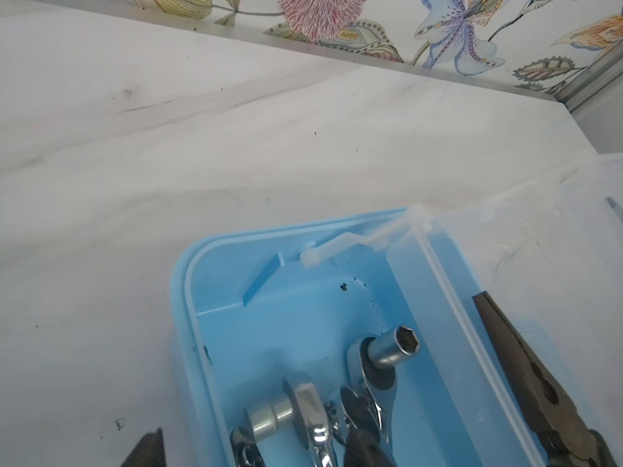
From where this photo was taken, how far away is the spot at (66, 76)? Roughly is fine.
Around 0.23 meters

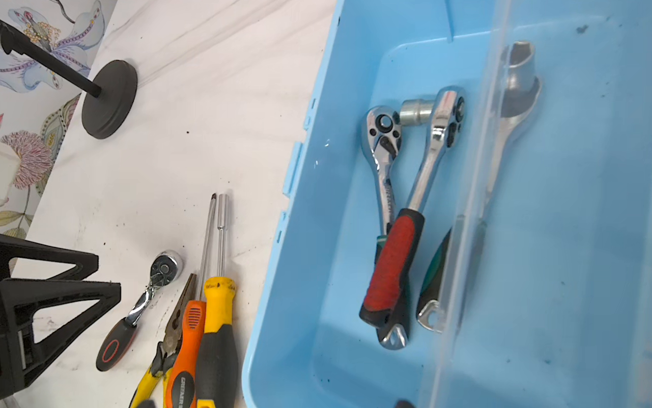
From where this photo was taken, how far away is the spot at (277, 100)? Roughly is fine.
Around 0.33 meters

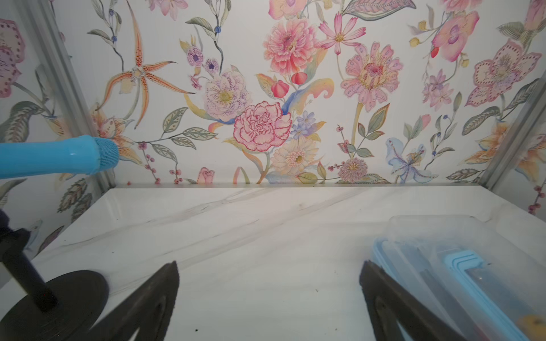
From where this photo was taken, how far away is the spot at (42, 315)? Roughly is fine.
Around 0.25 meters

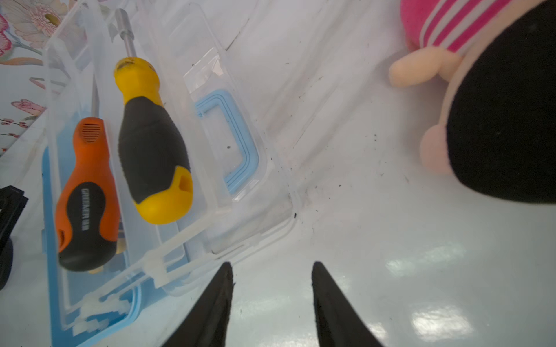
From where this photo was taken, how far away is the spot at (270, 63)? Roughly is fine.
Around 0.24 meters

